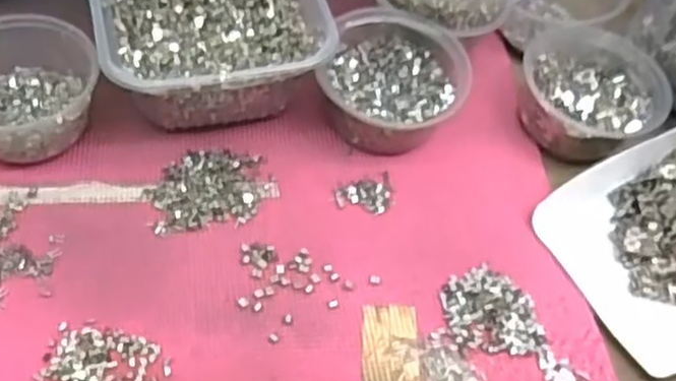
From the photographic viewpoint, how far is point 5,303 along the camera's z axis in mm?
447

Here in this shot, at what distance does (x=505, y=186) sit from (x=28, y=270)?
0.346 meters

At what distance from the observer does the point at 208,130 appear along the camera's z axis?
22.05 inches

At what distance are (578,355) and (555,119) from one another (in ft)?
0.594

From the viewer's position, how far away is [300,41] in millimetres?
561

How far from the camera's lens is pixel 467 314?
48.8 cm

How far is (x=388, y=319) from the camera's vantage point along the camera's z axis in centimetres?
48.2

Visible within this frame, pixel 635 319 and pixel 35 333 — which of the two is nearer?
pixel 35 333

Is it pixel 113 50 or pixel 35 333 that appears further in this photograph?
pixel 113 50

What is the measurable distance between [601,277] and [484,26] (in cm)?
21.3

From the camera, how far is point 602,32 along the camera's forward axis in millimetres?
648

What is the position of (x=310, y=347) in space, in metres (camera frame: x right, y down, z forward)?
(-0.019, 0.101, 0.462)

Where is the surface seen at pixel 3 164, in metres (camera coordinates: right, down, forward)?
(-0.245, -0.019, 0.514)

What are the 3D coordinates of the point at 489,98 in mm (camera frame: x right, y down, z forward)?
(122, -75, 621)

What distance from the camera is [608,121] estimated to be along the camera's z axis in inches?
22.41

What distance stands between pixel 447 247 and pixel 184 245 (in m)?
0.184

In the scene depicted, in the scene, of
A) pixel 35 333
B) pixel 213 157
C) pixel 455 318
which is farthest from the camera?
pixel 213 157

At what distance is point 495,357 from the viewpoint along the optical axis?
473 mm

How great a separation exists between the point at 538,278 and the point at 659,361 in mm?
90

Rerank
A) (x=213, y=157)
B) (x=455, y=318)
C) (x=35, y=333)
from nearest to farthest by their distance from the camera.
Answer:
(x=35, y=333) → (x=455, y=318) → (x=213, y=157)

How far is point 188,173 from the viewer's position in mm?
529
